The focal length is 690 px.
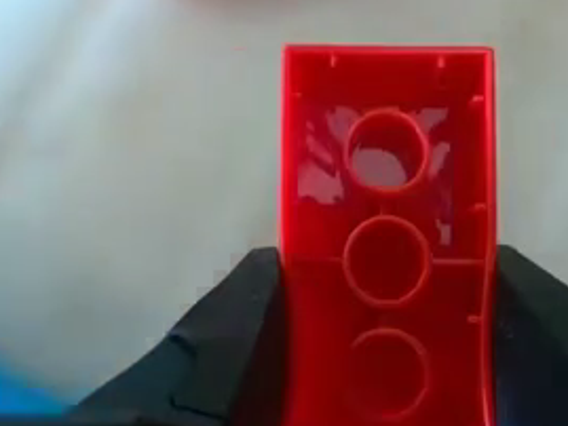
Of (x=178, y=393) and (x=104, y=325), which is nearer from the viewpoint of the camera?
(x=178, y=393)

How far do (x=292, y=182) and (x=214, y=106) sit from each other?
139 mm

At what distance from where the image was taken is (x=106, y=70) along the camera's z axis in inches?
9.70

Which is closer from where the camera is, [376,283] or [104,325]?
[376,283]

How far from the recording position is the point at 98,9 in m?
0.25

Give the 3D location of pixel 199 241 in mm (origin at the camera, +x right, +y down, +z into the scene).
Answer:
(-27, 9, 227)

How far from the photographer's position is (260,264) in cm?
9.9

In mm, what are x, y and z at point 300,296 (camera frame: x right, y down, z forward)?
(3, 12, 100)

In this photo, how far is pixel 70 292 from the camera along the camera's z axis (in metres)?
0.23

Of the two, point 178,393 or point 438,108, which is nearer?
point 178,393

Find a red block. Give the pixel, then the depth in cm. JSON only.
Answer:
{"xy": [389, 266], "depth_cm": 10.0}

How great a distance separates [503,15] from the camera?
222mm

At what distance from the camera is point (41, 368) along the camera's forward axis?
229mm

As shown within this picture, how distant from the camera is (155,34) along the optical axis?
0.806 ft

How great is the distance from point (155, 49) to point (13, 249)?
85 millimetres

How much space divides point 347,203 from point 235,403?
0.04 meters

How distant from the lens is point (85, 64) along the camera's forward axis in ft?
0.82
